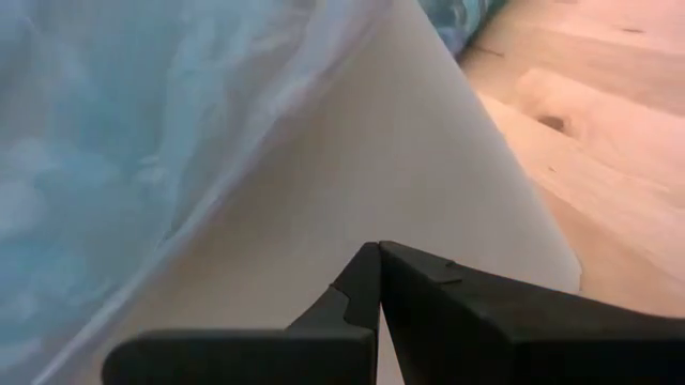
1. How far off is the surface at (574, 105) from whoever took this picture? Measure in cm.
29.2 cm
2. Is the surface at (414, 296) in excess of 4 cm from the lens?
yes
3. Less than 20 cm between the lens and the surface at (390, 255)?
yes
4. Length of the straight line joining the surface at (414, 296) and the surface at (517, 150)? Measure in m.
0.285 m
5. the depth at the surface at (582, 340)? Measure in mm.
35 mm
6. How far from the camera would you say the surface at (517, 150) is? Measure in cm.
31.0 cm
